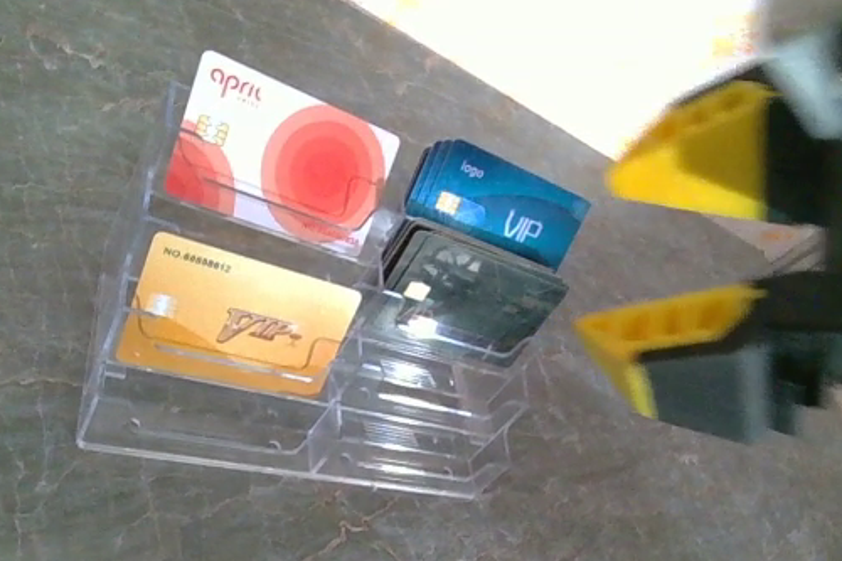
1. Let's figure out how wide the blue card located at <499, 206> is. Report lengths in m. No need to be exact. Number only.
0.04
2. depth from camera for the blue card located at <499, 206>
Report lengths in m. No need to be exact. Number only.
0.30
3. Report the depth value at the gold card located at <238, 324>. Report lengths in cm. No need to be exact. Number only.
26
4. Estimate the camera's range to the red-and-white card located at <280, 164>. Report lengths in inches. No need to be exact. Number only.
10
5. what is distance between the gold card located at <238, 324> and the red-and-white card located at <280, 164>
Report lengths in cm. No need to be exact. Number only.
7
